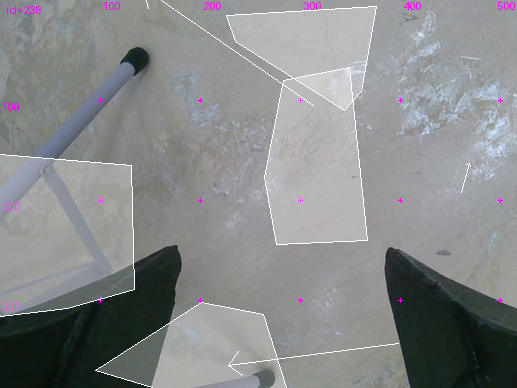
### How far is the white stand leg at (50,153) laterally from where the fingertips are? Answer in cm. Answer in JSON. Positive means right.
{"right_cm": -17.9}

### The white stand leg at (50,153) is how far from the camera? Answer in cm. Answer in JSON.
{"estimate_cm": 25.6}

